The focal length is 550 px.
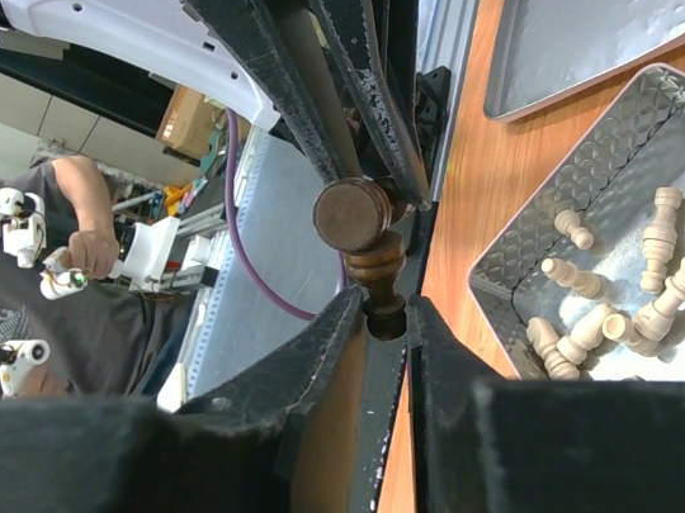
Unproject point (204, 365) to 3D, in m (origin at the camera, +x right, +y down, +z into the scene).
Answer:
(-0.195, 0.156, 0.818)

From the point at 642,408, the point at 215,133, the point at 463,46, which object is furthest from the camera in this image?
the point at 215,133

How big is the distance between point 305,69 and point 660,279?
22.7cm

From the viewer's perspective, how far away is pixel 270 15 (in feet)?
0.418

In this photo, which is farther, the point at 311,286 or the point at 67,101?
the point at 67,101

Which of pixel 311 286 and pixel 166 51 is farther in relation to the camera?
pixel 311 286

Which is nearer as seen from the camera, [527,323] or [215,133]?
[527,323]

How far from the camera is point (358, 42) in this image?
12.6 cm

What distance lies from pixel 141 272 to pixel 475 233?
2.836 ft

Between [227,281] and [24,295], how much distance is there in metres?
0.413

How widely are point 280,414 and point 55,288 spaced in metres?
0.942

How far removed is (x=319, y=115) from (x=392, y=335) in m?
0.059

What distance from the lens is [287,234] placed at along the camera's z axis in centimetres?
73.0

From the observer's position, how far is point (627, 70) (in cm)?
34.3

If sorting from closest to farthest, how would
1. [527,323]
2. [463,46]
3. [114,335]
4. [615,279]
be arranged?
[615,279] → [527,323] → [463,46] → [114,335]

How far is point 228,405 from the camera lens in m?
0.073

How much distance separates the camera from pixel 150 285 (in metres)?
1.111

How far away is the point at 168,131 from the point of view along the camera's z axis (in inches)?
139.88

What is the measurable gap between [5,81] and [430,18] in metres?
3.983

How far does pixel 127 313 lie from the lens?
1088 millimetres

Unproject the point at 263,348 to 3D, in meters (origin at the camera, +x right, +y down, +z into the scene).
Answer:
(-0.093, 0.110, 0.674)

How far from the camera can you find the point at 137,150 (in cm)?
414.0

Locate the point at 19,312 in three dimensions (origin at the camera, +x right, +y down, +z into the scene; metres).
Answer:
(-0.549, 0.094, 1.005)
